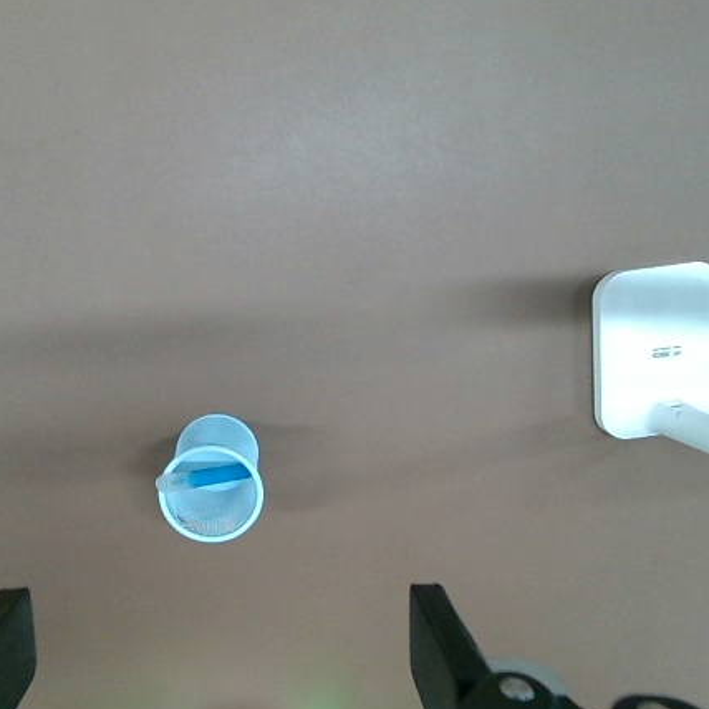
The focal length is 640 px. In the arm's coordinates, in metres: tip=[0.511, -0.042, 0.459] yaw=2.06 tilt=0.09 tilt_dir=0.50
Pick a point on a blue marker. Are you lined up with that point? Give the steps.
Blue marker: at (212, 476)
Where the gripper would land: (247, 329)
Gap right in the picture ≈ -0.032 m
Gap up in the picture ≈ -0.124 m
Picture right, in the arm's axes = (cos(yaw), sin(yaw)) = (cos(2.06), sin(2.06)) = (-0.470, 0.883)
Picture up, in the arm's axes = (-sin(yaw), cos(yaw)) = (-0.883, -0.470)
Move = gap right × picture right + gap up × picture up = -0.032 × (-0.470, 0.883) + (-0.124) × (-0.883, -0.470) = (0.125, 0.030) m
New position = tip + move = (0.511, -0.042) + (0.125, 0.030) = (0.636, -0.012) m
Length of the move = √(0.125² + 0.030²) = 0.129 m
Lined up (within 0.02 m)? 0.129 ≥ 0.02, so no
